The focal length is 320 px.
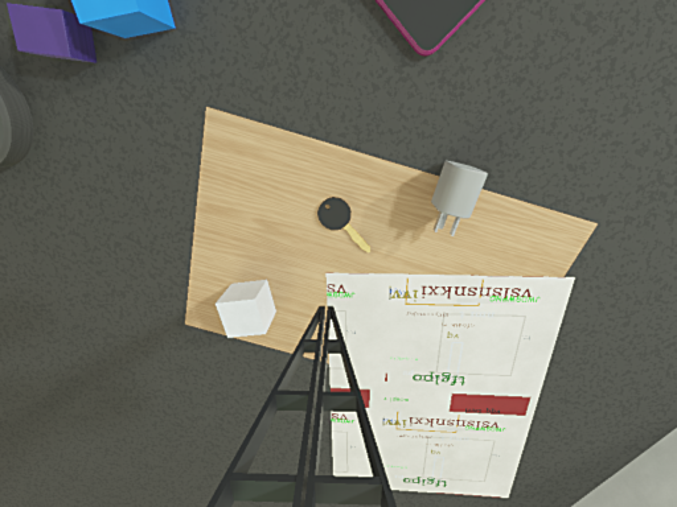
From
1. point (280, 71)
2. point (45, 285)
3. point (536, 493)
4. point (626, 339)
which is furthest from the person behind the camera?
point (536, 493)

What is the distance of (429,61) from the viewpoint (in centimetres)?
21.7

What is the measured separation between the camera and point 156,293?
1.012 ft

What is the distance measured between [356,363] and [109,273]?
0.834 ft

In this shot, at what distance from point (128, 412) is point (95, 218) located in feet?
0.794

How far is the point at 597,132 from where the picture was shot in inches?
8.87

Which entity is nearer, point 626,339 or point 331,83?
point 331,83

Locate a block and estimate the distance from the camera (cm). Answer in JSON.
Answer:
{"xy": [246, 308], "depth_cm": 26.5}

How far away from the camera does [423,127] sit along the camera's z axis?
0.764ft

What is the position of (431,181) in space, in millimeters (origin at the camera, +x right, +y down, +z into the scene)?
(72, -56, 247)

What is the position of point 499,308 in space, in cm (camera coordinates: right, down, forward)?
(14.3, 4.9, 28.5)

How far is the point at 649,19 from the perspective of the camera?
199 millimetres

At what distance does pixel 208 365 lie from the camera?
1.113 feet

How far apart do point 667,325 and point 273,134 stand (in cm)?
37.2

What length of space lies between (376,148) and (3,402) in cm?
52.9

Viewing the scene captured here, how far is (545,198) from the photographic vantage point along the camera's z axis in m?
0.246

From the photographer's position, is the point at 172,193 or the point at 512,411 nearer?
the point at 172,193

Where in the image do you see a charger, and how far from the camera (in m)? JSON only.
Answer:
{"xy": [456, 193], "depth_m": 0.212}

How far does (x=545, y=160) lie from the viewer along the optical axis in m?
0.235

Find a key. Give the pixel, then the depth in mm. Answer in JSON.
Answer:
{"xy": [339, 218], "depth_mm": 261}
